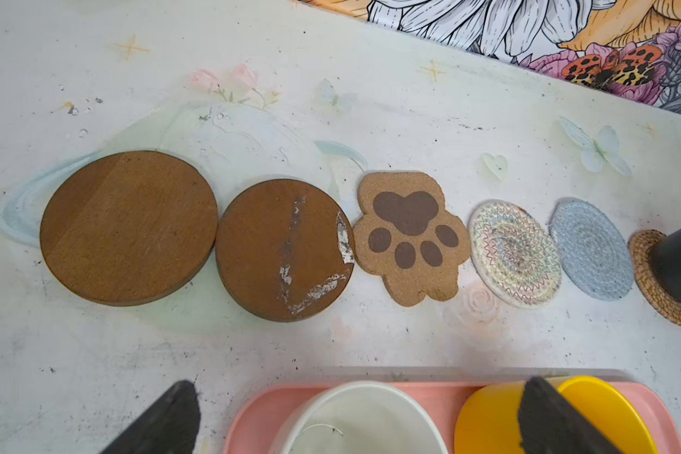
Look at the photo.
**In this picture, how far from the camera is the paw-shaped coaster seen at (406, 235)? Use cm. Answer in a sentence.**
Seen from the camera, the paw-shaped coaster seen at (406, 235) lies at a depth of 33.5 centimetres.

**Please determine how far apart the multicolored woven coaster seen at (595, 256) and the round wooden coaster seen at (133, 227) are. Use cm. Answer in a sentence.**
In the real scene, the multicolored woven coaster seen at (595, 256) and the round wooden coaster seen at (133, 227) are separated by 44.1 centimetres, point to point.

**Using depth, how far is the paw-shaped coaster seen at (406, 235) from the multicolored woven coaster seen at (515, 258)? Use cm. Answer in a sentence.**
The multicolored woven coaster seen at (515, 258) lies at a distance from the paw-shaped coaster seen at (406, 235) of about 11.8 centimetres.

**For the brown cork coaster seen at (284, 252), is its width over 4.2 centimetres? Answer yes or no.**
Yes.

